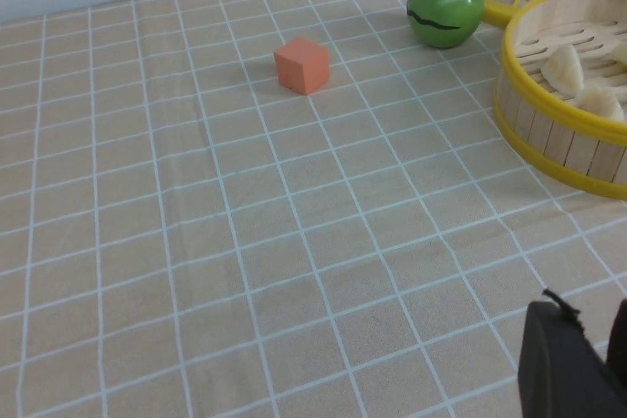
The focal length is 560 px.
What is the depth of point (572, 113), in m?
0.397
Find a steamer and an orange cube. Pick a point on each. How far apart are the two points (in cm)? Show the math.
Steamer: pixel (601, 157), depth ≈ 40.7 cm
Orange cube: pixel (303, 64), depth ≈ 50.0 cm
Gap in the image plane ≈ 24.4 cm
Depth gap = 50.0 - 40.7 = 9.3 cm
Straight-line distance = √(gap in the image plane² + depth gap²) = √(24.4² + 9.3²) = 26.1 cm
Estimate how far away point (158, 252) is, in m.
0.400
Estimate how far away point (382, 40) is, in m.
0.589
